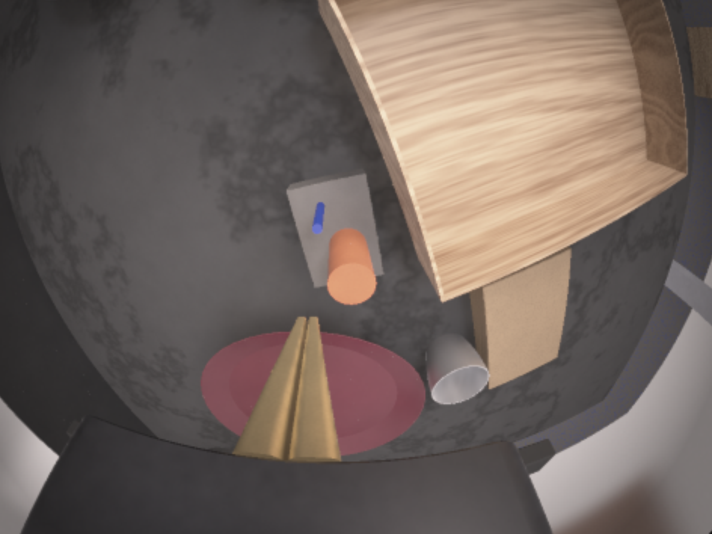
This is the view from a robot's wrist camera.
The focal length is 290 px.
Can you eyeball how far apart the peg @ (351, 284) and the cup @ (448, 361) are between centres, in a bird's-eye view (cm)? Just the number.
17
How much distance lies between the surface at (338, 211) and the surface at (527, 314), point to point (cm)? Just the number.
19
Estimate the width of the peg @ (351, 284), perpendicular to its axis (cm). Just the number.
3
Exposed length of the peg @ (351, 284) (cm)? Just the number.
5
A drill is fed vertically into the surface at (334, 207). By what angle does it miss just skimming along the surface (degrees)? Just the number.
90
